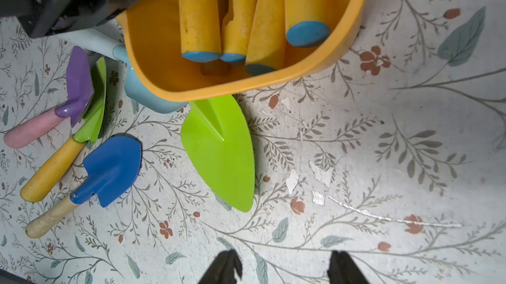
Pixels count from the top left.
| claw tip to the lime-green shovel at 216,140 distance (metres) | 0.149 |
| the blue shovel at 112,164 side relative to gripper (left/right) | left |
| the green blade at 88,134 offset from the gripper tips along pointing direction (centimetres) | 19.4 |
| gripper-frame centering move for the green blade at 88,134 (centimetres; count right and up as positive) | (-23.8, -5.4) |
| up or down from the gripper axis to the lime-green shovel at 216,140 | down |
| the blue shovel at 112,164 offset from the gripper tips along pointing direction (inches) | 6.7 |
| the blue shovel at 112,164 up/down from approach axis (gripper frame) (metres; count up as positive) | -0.077 |
